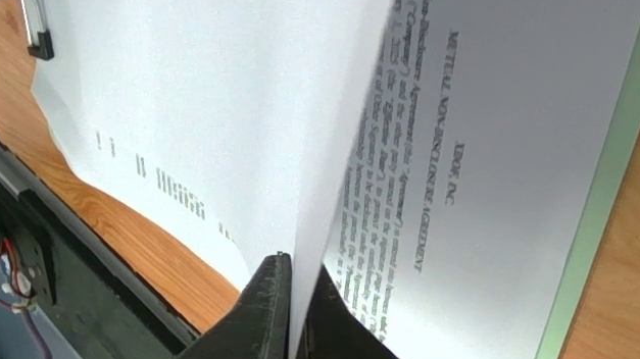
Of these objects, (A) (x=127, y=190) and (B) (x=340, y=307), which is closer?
(B) (x=340, y=307)

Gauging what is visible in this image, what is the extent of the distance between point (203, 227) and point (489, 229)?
0.158 meters

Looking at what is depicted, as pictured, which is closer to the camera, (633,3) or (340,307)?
(340,307)

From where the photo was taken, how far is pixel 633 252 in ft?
0.505

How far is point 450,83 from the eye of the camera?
6.74 inches

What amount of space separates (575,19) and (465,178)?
52 mm

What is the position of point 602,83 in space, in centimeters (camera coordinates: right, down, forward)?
(6.1, -2.1, 14.5)

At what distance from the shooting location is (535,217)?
16.8 cm

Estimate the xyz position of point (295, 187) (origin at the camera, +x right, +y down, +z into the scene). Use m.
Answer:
(-0.009, 0.003, 0.238)

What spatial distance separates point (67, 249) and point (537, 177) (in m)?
0.374

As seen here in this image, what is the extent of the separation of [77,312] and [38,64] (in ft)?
0.655

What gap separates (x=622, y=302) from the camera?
16.0cm

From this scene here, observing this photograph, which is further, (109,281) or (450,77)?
(109,281)

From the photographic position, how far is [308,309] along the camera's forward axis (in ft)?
0.344

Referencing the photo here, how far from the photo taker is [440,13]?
0.544ft

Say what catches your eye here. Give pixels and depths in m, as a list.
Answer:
- files (230,26): 0.233 m

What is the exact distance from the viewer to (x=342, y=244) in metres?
0.224

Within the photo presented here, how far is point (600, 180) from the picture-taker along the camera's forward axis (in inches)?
6.03
